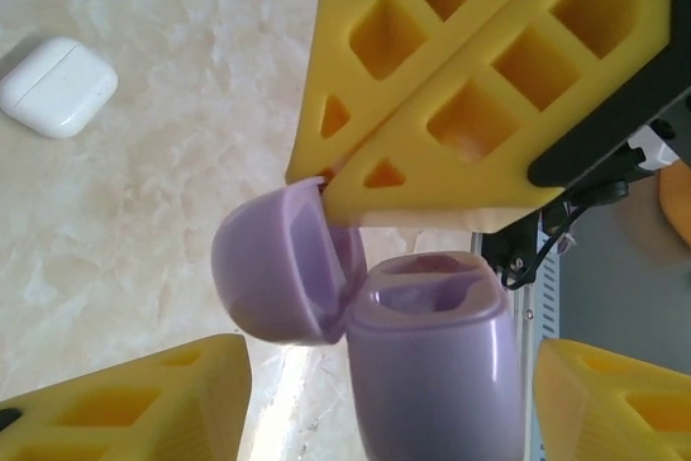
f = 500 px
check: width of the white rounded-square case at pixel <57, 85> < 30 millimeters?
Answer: no
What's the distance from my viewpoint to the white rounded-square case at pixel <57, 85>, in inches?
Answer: 10.9 inches
